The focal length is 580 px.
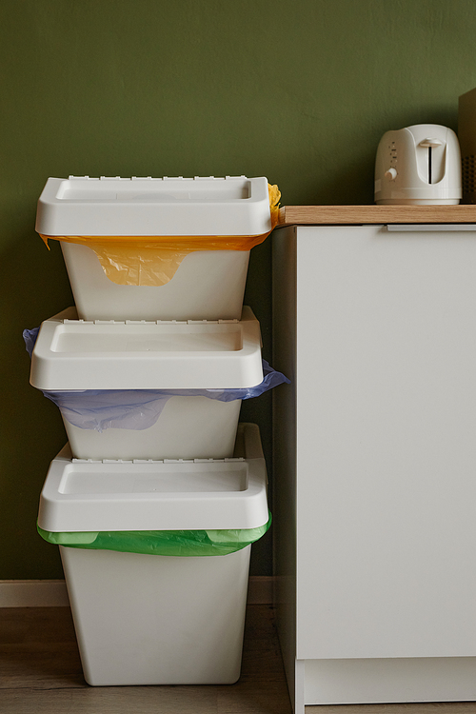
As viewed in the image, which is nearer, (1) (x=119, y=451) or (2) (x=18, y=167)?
(1) (x=119, y=451)

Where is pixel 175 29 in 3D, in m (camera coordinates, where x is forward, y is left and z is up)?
(1.33, 0.14, 0.75)

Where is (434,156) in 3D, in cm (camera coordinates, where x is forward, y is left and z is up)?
(115, -39, 40)

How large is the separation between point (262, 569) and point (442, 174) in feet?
3.40

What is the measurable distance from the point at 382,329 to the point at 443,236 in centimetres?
18

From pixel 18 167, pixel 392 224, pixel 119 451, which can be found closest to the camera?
pixel 392 224

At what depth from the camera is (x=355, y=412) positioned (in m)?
0.99

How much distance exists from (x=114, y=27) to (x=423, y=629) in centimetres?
142

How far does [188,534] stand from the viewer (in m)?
1.05

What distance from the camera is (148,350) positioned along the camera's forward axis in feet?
3.34

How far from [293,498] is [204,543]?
181 mm

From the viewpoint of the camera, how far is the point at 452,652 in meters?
1.06

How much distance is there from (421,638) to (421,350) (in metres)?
0.53

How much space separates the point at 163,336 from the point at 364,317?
38cm

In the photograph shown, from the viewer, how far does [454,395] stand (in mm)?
1001

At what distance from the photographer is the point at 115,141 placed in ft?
4.46

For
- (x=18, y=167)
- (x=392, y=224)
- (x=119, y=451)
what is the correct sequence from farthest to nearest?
(x=18, y=167) → (x=119, y=451) → (x=392, y=224)

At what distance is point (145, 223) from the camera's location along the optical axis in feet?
3.24

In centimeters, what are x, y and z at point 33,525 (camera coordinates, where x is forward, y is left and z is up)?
(148, 52, -43)

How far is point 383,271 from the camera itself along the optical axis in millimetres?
963

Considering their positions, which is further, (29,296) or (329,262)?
(29,296)

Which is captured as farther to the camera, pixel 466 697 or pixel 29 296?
pixel 29 296

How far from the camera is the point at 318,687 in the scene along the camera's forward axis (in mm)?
1139
